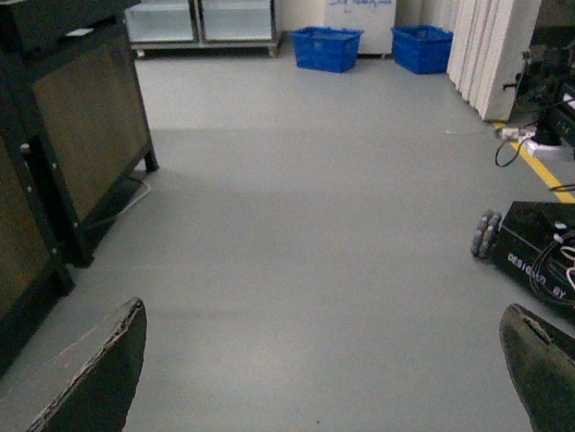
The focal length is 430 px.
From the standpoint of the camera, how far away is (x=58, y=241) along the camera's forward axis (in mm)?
1081

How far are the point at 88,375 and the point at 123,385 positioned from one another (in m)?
0.014

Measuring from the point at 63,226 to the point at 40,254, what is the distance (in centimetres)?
10.4

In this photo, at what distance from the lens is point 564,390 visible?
79 mm

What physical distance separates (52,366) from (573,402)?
9.3cm

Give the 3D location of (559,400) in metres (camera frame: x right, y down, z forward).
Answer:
(0.051, 0.035, 0.080)

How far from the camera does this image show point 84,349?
0.078 metres

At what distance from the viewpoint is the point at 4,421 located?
63 mm

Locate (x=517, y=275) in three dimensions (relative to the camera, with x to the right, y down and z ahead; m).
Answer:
(0.549, 0.143, 1.026)

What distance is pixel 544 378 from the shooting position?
84 millimetres

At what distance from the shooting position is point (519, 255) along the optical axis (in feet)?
3.312

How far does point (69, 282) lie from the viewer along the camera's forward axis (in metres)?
1.101

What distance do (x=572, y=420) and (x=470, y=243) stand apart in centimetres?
132.1

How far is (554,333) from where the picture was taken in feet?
0.278

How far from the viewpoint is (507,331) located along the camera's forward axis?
0.097 metres

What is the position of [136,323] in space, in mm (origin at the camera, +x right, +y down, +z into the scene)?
(-32, 23, 92)

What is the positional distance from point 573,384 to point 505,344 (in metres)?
0.022
